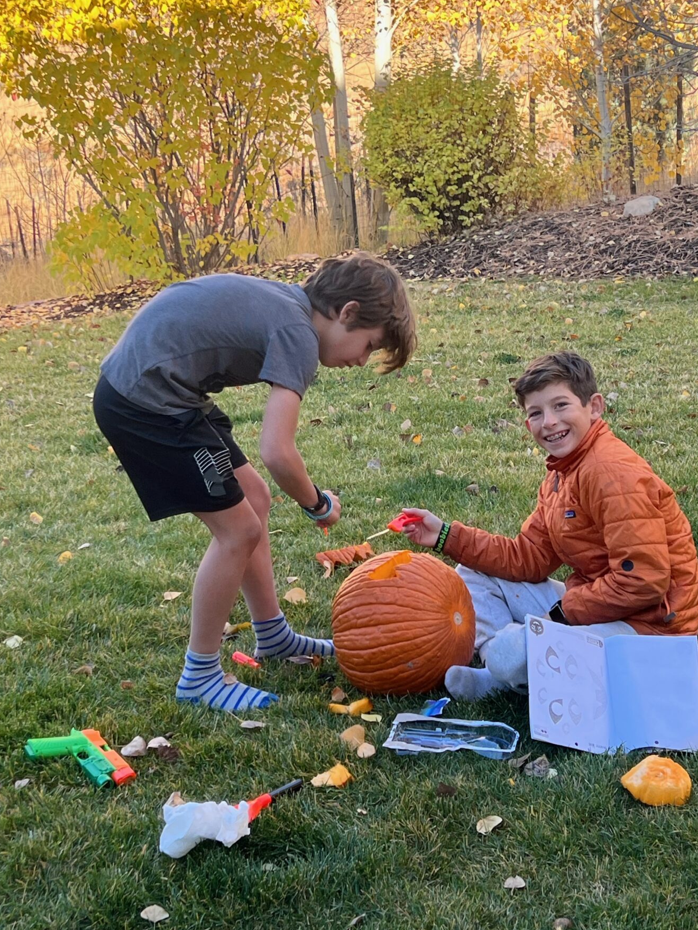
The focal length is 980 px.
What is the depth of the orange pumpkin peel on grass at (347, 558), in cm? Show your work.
Edges: (322, 566), (369, 544)
Physical size ~ 22.7 cm
Size in the image = sqrt((369 - 322)**2 + (566 - 544)**2) = 52 px
Distance = focal length * physical size / size in the image = 980 * 22.7 / 52 = 427.8 cm
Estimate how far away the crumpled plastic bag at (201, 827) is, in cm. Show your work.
Edges: (160, 835), (250, 832)
Physical size ~ 22.3 cm
Size in the image = sqrt((250 - 160)**2 + (835 - 832)**2) = 90 px
Distance = focal length * physical size / size in the image = 980 * 22.3 / 90 = 242.8 cm
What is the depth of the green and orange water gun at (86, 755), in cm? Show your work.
Edges: (31, 738), (130, 780)
Physical size ~ 31.8 cm
Size in the image = sqrt((130 - 31)**2 + (780 - 738)**2) = 108 px
Distance = focal length * physical size / size in the image = 980 * 31.8 / 108 = 288.6 cm
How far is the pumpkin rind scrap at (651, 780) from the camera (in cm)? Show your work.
Edges: (620, 780), (691, 780)
Physical size ~ 18.7 cm
Size in the image = 691 - 620 = 71 px
Distance = focal length * physical size / size in the image = 980 * 18.7 / 71 = 258.1 cm
